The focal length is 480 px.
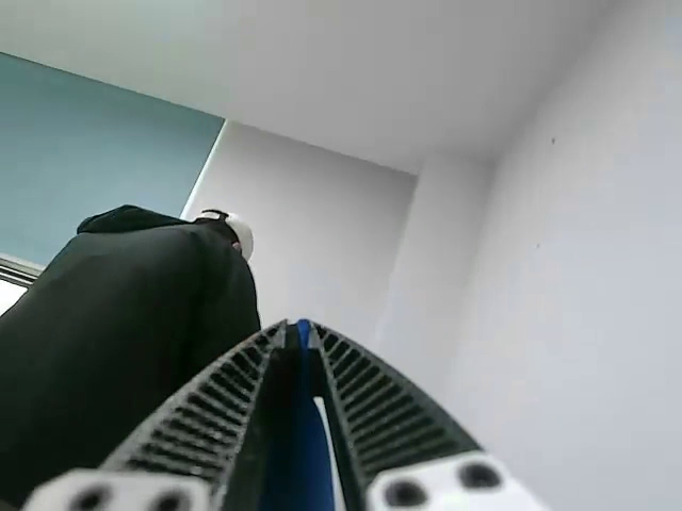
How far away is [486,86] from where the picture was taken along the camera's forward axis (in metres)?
1.085

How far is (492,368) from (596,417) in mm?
312

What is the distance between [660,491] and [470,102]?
87.7 cm

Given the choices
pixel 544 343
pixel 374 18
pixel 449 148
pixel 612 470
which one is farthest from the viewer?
pixel 449 148

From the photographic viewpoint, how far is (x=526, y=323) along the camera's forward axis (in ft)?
2.821

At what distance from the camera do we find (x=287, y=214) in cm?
137.6

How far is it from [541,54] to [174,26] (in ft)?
2.817

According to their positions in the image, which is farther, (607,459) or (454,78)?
(454,78)

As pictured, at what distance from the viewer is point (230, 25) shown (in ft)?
3.756

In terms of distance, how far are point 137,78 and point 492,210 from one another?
1073mm

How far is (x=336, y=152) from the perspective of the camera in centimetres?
143.4

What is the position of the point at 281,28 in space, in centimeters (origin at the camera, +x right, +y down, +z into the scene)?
(-12.0, -50.4, 111.0)

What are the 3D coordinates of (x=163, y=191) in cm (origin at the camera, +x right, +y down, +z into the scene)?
(-52.2, -17.6, 148.1)

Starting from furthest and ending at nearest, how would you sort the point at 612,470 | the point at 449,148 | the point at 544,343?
the point at 449,148 > the point at 544,343 > the point at 612,470

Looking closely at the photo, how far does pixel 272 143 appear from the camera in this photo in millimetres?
1457

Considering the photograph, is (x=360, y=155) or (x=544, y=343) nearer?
(x=544, y=343)

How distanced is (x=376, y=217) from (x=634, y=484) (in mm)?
927

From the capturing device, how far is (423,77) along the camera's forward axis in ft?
3.649

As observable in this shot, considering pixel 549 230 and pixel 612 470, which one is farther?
pixel 549 230

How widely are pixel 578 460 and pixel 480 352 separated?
383mm

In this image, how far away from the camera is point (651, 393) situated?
0.542 metres

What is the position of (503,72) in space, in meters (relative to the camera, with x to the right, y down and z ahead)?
(0.362, -0.377, 1.042)

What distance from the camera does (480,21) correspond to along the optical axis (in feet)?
3.130
